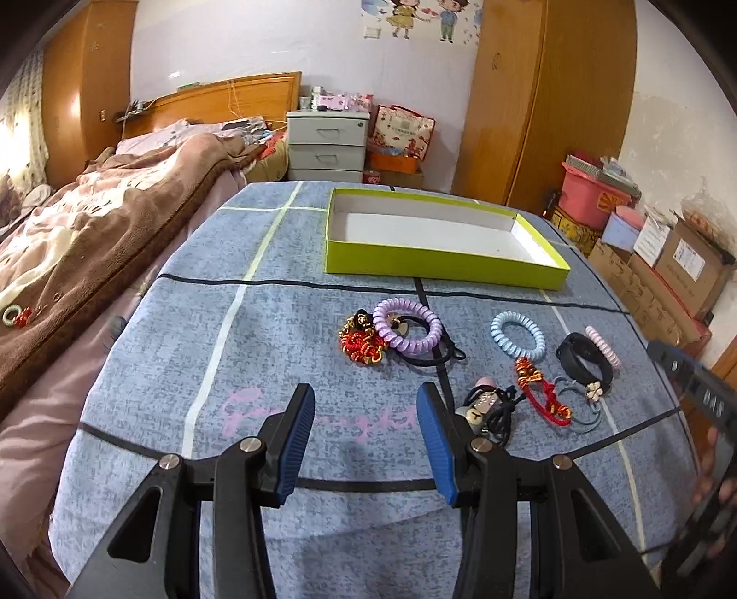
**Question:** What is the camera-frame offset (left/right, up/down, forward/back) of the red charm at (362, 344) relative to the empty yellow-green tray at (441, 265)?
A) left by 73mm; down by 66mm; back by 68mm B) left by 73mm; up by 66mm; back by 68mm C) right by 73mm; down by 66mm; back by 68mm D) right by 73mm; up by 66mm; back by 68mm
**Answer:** A

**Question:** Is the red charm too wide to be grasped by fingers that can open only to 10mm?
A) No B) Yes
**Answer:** B

